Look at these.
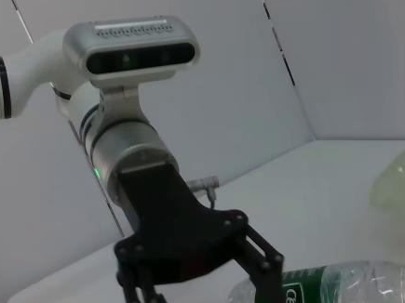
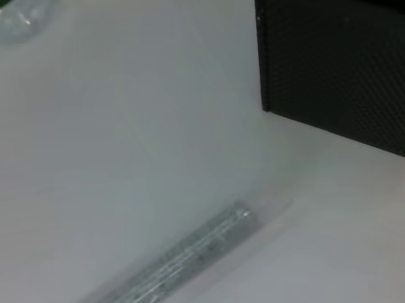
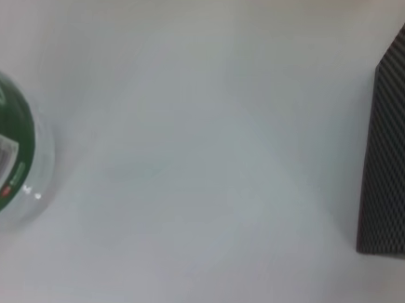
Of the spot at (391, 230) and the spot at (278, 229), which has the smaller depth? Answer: spot at (391, 230)
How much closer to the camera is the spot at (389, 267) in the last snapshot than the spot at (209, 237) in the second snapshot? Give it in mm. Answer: 31
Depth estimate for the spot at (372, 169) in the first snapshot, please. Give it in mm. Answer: 770
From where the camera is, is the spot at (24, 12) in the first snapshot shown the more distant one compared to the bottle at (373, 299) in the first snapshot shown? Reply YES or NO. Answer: YES
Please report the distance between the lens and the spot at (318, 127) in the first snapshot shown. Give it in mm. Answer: 1034
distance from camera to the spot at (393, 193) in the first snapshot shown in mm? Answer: 556
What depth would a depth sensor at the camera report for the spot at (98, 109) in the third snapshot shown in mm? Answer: 215
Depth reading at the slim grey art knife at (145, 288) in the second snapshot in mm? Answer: 223
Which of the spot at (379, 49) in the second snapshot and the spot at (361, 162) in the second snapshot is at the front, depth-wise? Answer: spot at (379, 49) in the second snapshot
